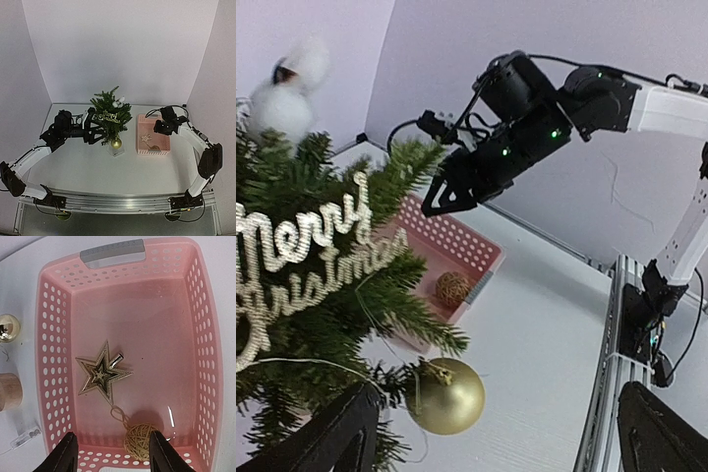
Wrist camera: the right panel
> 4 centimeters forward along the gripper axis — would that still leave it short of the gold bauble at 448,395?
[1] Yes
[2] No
1
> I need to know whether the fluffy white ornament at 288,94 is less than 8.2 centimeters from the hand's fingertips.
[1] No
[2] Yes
1
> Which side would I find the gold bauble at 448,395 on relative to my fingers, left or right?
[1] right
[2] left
2
